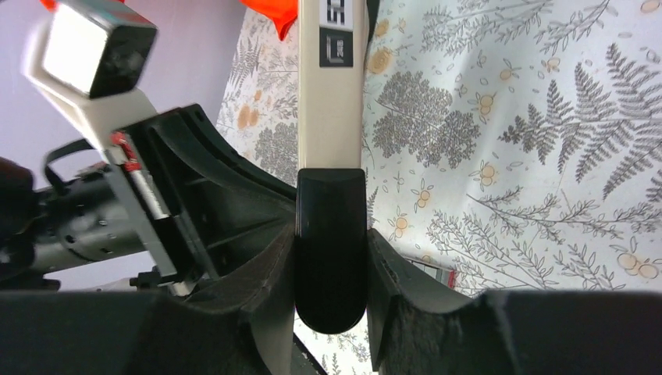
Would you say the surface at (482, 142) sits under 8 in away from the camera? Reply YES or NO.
NO
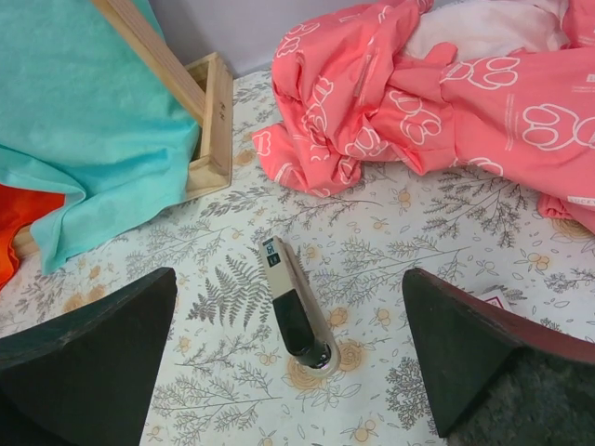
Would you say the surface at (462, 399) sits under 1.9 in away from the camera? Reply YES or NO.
NO
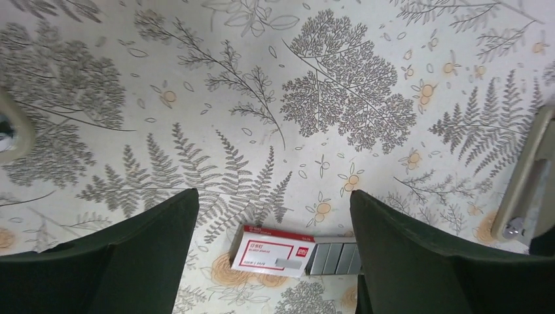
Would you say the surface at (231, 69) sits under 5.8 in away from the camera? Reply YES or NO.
NO
